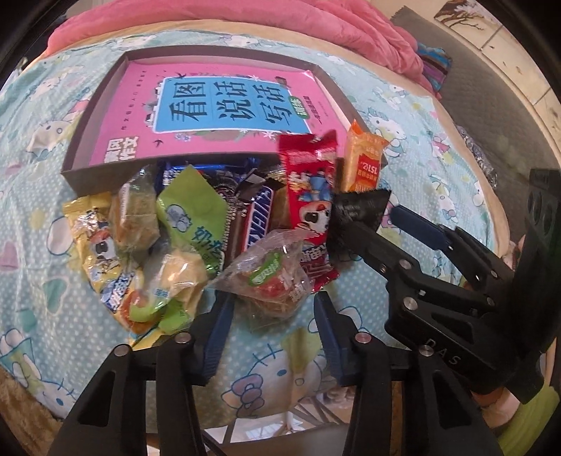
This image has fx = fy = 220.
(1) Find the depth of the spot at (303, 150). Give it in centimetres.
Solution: Roughly 11.2 centimetres
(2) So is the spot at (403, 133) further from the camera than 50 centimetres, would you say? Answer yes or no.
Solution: No
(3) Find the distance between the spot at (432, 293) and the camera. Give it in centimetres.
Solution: Roughly 8.5 centimetres
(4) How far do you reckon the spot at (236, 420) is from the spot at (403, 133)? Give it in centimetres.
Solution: Roughly 47.5 centimetres
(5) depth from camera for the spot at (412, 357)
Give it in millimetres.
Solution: Roughly 64 millimetres
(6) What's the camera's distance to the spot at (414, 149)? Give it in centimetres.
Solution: Roughly 31.5 centimetres
